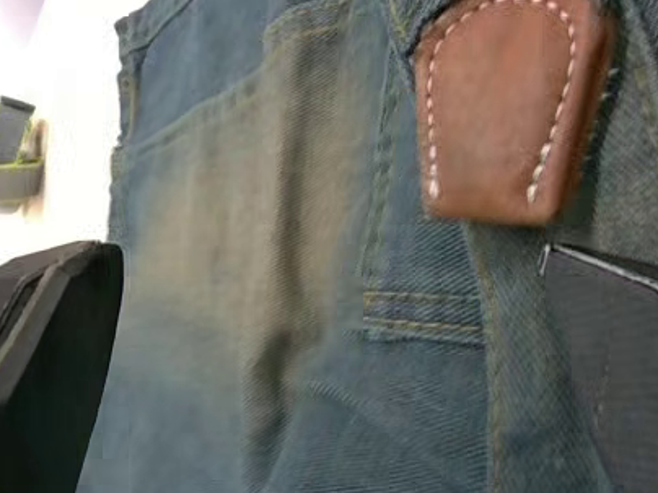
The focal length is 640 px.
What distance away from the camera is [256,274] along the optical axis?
0.589 feet

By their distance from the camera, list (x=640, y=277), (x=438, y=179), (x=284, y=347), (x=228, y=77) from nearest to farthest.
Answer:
1. (x=640, y=277)
2. (x=438, y=179)
3. (x=284, y=347)
4. (x=228, y=77)

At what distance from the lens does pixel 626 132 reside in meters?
0.10

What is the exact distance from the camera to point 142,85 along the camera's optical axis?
31.7 centimetres

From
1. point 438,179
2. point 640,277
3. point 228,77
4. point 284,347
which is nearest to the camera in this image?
point 640,277

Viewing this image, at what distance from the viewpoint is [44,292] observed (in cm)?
7.0

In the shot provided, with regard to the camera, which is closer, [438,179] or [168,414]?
[438,179]

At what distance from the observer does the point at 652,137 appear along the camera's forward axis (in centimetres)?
9.5

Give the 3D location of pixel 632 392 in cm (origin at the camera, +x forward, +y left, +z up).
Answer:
(7.7, -3.5, -1.7)

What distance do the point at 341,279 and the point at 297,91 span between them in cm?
5.4

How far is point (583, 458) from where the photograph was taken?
0.09 metres

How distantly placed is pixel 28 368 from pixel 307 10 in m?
0.13

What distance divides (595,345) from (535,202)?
26mm

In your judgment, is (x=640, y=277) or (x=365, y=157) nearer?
(x=640, y=277)

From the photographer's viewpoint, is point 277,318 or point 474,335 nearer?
point 474,335

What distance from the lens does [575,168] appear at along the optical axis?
0.333 ft

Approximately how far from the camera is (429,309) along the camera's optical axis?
0.406ft

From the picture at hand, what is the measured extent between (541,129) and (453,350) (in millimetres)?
43

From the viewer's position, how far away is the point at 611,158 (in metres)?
0.10

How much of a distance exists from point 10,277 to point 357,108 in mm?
102

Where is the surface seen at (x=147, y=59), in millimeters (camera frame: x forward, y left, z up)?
(313, 90, 93)

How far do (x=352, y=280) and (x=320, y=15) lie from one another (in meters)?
0.07

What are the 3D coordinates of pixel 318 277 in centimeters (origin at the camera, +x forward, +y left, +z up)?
(15.9, 0.3, -0.8)
